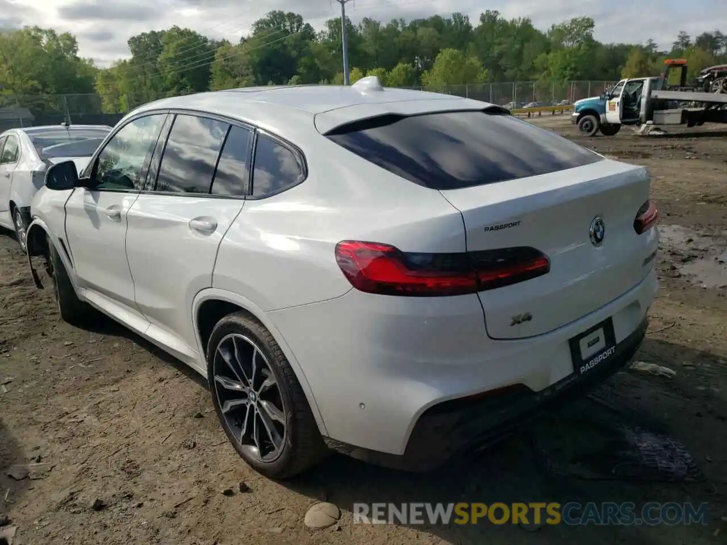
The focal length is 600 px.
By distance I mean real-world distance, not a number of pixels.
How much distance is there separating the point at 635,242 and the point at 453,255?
1.12 meters

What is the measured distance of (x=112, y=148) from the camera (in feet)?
13.4

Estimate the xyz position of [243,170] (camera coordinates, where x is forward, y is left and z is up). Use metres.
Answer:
(2.87, 0.57, 0.49)

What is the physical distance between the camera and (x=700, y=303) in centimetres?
493

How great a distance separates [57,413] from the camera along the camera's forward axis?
11.9ft

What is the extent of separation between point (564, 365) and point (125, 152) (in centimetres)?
300

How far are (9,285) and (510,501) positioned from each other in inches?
228

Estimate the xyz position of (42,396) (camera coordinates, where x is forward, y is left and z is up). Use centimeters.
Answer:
(385, 205, -80)

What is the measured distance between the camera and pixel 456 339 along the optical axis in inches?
82.8

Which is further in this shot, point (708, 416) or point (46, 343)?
point (46, 343)

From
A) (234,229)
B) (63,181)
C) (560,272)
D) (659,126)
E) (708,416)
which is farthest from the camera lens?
(659,126)

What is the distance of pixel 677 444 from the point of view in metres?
2.93

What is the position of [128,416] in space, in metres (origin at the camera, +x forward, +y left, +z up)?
(3.54, 1.39, -0.85)

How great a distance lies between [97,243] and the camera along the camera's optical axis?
393cm

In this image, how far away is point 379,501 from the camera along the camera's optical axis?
2691 mm

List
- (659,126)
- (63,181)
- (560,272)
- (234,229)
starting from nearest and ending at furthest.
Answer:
1. (560,272)
2. (234,229)
3. (63,181)
4. (659,126)

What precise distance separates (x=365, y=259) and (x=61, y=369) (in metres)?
3.06

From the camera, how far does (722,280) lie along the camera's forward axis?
554cm

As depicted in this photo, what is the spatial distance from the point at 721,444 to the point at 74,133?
797 cm

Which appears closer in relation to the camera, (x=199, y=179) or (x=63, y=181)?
(x=199, y=179)

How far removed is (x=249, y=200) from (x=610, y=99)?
2272 centimetres

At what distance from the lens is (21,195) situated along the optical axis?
713 centimetres

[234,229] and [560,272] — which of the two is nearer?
[560,272]
